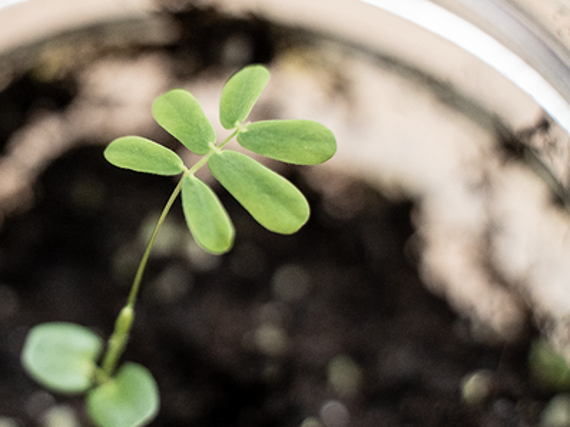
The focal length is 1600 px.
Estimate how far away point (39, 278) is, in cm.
15.4
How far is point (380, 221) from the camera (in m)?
0.16
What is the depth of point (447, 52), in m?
0.14
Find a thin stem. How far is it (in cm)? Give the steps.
Location: (133, 290)
Opposite edges: (105, 374), (186, 171)
Span in the image = sqrt((186 - 105)^2 + (374 - 171)^2) = 219 px
Real span: about 1.7 cm
Depth = focal length * real span / span in the image = 1600 * 1.7 / 219 = 12.4 cm
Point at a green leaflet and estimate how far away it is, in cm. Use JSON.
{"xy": [290, 141], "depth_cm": 11.6}
